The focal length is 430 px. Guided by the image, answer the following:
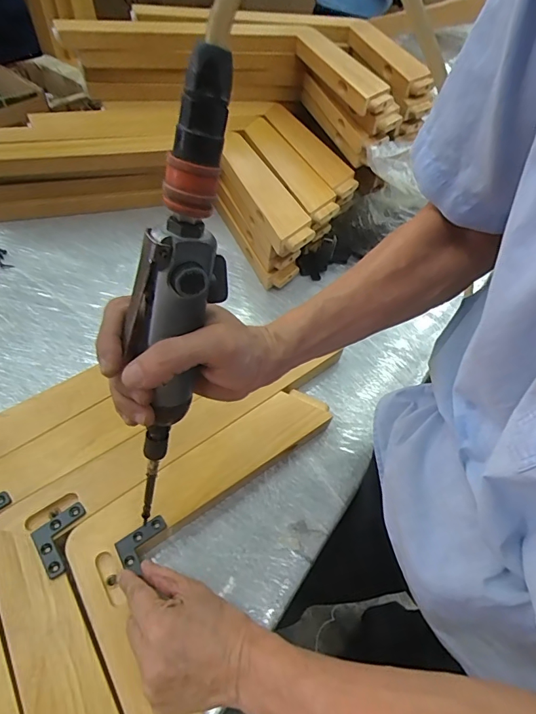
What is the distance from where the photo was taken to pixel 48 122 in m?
0.71

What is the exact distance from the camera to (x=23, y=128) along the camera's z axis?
68.9 centimetres

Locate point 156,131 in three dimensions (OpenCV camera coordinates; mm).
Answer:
(-188, -380, 731)

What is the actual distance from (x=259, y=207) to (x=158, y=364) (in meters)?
0.44

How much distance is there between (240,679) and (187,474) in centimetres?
18.7

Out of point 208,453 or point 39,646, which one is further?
point 208,453

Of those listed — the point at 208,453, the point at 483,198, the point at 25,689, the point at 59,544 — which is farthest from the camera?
the point at 208,453

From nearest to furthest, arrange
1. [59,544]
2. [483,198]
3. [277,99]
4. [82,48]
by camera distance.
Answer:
[483,198], [59,544], [82,48], [277,99]

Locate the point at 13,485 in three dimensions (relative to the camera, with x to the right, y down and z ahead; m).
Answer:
(-0.251, 0.127, 0.427)

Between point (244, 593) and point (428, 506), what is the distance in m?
0.20

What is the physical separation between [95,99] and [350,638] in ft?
4.08

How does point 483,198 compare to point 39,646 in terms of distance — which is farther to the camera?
point 39,646

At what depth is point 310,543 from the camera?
0.45 metres

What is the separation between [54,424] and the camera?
474mm

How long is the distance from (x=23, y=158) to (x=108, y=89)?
22.1cm

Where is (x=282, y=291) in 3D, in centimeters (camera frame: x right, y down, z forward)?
(2.3, -10.3, 68.1)

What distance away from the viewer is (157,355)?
0.25 meters

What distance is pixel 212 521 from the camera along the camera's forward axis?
45.1 cm

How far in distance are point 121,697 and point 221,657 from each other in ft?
0.31

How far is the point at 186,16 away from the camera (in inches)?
30.06

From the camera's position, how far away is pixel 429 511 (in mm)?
355

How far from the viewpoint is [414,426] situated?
395 millimetres
